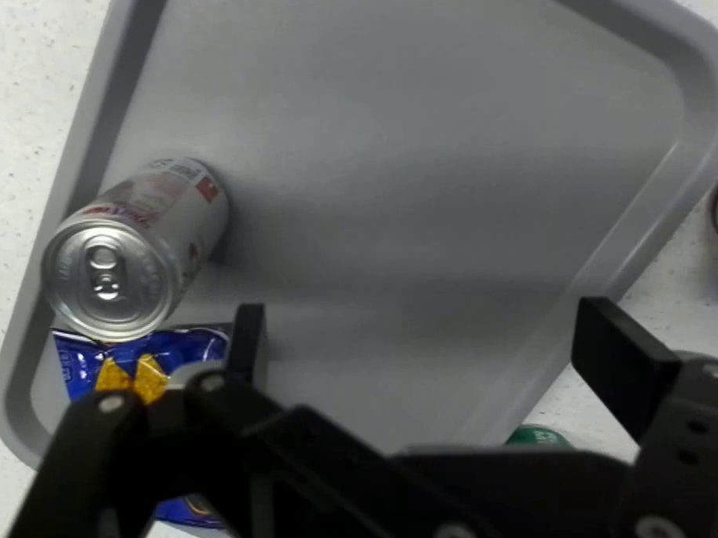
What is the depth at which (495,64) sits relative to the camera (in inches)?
11.49

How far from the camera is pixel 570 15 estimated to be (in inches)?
11.17

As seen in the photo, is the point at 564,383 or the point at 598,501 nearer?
the point at 598,501

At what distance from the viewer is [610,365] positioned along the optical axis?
14.8 cm

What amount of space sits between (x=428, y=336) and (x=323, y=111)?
14.8 cm

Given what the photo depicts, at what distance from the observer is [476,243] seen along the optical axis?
33.0 cm

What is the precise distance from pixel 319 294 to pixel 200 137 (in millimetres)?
113

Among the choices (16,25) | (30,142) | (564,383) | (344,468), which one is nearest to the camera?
(344,468)

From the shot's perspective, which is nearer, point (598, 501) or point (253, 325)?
point (598, 501)

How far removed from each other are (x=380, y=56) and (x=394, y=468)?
0.25 metres

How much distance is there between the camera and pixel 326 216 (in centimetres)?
32.2

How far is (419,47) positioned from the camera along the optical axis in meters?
0.29

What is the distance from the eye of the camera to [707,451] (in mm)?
88

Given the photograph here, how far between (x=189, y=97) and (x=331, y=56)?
3.04 inches

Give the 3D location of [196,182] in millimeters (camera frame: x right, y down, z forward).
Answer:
(-81, -43, 280)

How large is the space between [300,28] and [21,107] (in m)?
0.16

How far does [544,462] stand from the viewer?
0.09 metres

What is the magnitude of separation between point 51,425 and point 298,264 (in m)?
0.21

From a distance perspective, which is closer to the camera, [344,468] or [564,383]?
[344,468]

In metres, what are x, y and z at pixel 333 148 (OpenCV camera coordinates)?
(-0.014, -0.065, 0.307)

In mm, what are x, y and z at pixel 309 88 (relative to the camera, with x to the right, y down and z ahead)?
(-26, -94, 295)

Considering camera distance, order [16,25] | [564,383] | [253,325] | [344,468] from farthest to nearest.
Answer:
[564,383] > [16,25] > [253,325] > [344,468]

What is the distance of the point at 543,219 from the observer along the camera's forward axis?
32.5 cm
